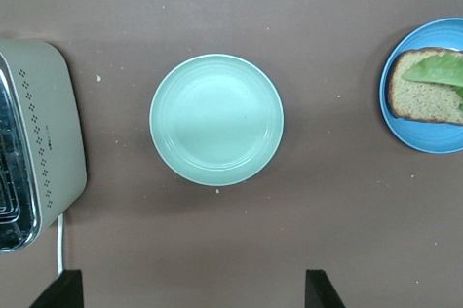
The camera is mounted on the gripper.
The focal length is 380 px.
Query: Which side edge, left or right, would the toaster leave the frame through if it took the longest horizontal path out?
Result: Right
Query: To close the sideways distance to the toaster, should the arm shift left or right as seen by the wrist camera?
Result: Left
